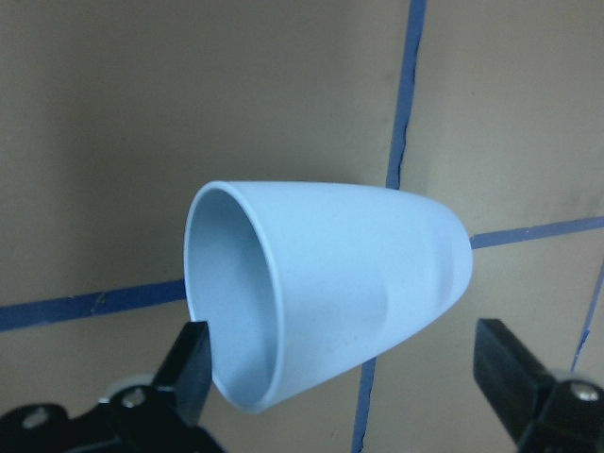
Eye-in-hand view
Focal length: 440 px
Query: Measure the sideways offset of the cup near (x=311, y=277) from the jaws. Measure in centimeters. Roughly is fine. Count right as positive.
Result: -1
